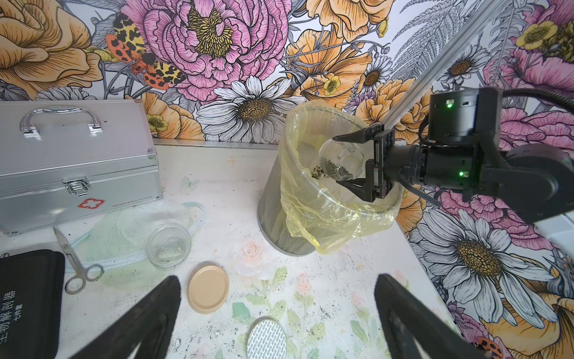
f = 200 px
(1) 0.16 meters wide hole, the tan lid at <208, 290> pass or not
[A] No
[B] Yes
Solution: [B]
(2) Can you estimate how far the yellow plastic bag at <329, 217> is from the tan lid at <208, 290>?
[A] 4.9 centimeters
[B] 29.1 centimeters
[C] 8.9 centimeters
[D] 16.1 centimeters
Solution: [B]
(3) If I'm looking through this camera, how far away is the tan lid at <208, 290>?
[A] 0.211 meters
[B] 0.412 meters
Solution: [B]
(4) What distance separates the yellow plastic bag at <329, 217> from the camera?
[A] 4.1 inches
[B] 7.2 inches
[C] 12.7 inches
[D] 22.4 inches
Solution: [C]
